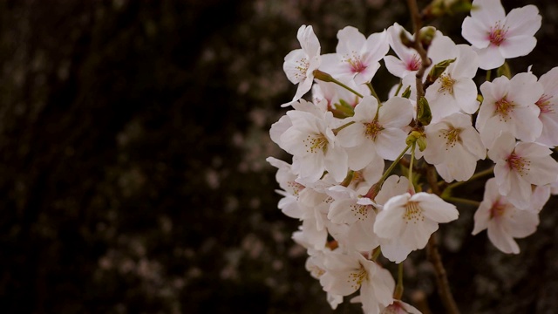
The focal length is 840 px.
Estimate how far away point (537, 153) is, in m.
0.340
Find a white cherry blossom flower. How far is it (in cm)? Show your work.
Position in the image: (381, 199)
Opposite edges: (392, 174), (394, 262)
Apparent size = sqrt((394 - 392)**2 + (262 - 174)**2) = 88 px
Physical size ~ 3.6 cm
Depth = focal length * physical size / apparent size = 840 * 3.6 / 88 = 34.4 cm
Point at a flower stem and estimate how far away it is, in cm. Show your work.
Position in the image: (385, 175)
Opposite edges: (368, 197), (410, 144)
Apparent size = sqrt((410 - 368)**2 + (197 - 144)**2) = 68 px
Physical size ~ 2.8 cm
Depth = focal length * physical size / apparent size = 840 * 2.8 / 68 = 34.6 cm
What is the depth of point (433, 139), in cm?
33.7
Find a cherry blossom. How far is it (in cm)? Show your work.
Position in the image: (413, 218)
Opposite edges: (374, 228), (455, 208)
Apparent size = sqrt((455 - 374)**2 + (228 - 208)**2) = 83 px
Physical size ~ 3.3 cm
Depth = focal length * physical size / apparent size = 840 * 3.3 / 83 = 33.4 cm
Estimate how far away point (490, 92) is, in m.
0.336
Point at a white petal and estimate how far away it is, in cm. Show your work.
Position in the image: (435, 208)
Opposite edges: (412, 195), (456, 218)
Apparent size = sqrt((456 - 412)**2 + (218 - 195)**2) = 50 px
Physical size ~ 1.9 cm
Depth = focal length * physical size / apparent size = 840 * 1.9 / 50 = 31.9 cm
